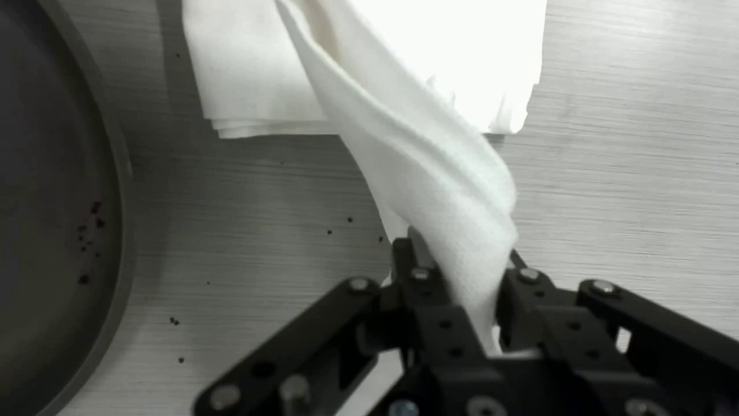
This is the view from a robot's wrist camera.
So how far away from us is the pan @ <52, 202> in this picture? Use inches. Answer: roughly 9.6 in
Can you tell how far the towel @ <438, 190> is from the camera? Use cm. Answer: roughly 13.2 cm
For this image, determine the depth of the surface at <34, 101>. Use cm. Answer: roughly 23.0 cm
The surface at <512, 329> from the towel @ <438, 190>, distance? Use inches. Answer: roughly 1.9 in
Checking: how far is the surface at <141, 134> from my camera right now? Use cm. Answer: roughly 24.3 cm
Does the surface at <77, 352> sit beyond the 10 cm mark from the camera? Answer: yes
